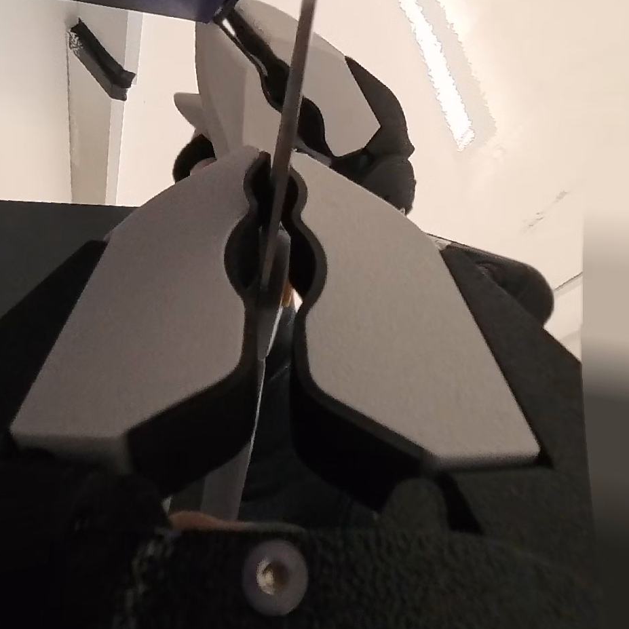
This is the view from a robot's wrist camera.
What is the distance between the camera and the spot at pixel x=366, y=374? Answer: Approx. 76mm.
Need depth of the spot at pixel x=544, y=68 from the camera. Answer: Approx. 691mm.
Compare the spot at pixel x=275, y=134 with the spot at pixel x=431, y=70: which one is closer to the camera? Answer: The spot at pixel x=275, y=134.
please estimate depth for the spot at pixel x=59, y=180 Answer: Approx. 770mm.
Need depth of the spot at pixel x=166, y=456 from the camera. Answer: Approx. 69mm.
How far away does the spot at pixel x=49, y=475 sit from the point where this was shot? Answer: Approx. 63mm.
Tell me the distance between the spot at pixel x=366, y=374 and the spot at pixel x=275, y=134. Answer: Approx. 134mm.
